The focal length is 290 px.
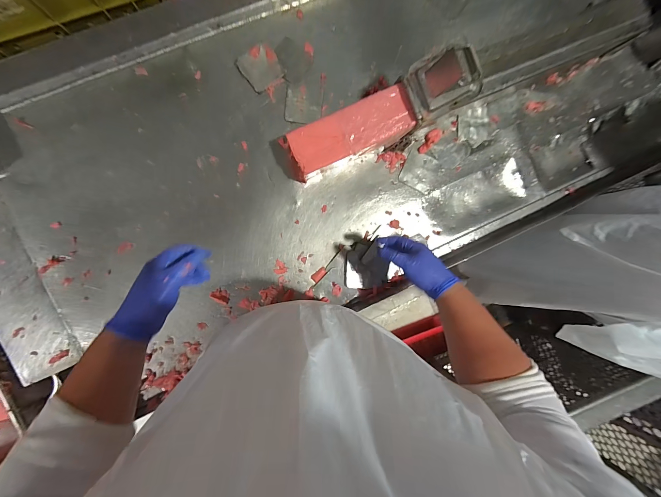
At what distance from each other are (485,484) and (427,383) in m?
0.085

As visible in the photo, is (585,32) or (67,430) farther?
(585,32)

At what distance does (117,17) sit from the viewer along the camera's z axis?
540 mm

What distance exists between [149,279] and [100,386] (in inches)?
5.33

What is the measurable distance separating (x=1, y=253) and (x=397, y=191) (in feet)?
2.834

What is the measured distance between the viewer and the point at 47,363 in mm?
610

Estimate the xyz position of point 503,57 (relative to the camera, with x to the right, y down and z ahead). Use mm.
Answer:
(351, -388, 581)

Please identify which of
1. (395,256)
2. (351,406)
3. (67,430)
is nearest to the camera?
(351,406)

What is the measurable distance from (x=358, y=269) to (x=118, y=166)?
1.872ft

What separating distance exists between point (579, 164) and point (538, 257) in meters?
0.257

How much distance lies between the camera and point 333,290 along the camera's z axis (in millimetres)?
659

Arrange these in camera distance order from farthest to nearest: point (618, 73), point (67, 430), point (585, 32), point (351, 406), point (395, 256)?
1. point (618, 73)
2. point (585, 32)
3. point (395, 256)
4. point (67, 430)
5. point (351, 406)

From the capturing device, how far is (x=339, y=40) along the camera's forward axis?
656 millimetres

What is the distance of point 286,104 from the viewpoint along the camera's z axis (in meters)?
0.651

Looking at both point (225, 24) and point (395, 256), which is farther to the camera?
point (225, 24)

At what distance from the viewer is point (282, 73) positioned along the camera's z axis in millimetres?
644

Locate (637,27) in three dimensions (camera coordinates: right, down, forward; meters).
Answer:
(0.666, -0.478, 0.619)

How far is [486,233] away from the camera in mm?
701

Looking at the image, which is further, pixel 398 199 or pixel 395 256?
pixel 398 199

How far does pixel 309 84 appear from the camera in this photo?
2.157 feet

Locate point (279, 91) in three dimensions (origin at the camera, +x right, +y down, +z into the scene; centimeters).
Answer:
(-11.5, -35.5, 64.6)

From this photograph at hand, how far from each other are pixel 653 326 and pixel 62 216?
1198 millimetres

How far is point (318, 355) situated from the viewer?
278 mm
